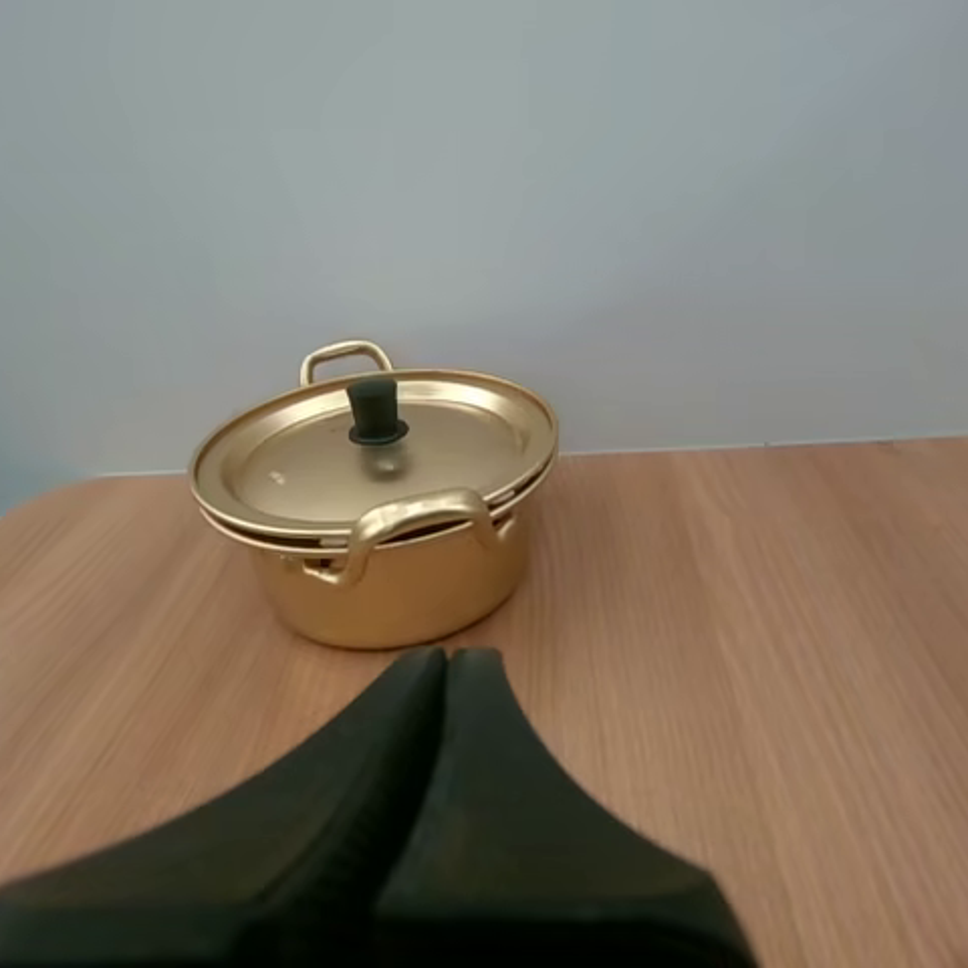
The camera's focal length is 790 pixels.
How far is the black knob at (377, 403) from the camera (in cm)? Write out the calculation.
Physical size ≈ 3.1 cm
Endpoints: (376, 377), (379, 444)
Size in the image = sqrt((379 - 376)^2 + (444 - 377)^2) = 67 px
Distance = focal length * physical size / size in the image = 790 * 3.1 / 67 = 36.6 cm
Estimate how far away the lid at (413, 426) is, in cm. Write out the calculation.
Physical size ≈ 16.5 cm
Endpoints: (192, 468), (543, 403)
Size in the image = sqrt((543 - 192)^2 + (468 - 403)^2) = 357 px
Distance = focal length * physical size / size in the image = 790 * 16.5 / 357 = 36.5 cm
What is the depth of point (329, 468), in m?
0.343
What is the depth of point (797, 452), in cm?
48.4
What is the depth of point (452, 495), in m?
0.309
